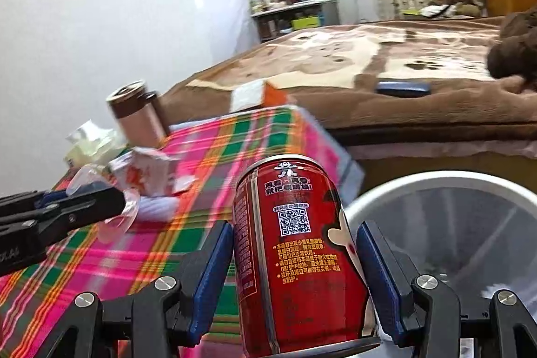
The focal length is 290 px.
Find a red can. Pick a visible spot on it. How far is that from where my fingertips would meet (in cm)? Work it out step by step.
Where the fingertips would meet: pixel (293, 236), depth ≈ 12.9 cm
Red can: pixel (304, 300), depth ≈ 8.0 cm
Forward = object depth − fingertip depth = 8.0 − 12.9 = -4.9 cm
Right of the fingertips ≈ 0.3 cm
Down from the fingertips ≈ 0.7 cm
Distance = √(forward² + right² + down²) = √((-4.9)² + 0.3² + 0.7²) = 5.0 cm
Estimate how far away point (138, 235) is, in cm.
30.8
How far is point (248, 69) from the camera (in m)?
1.12
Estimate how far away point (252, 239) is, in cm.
10.0
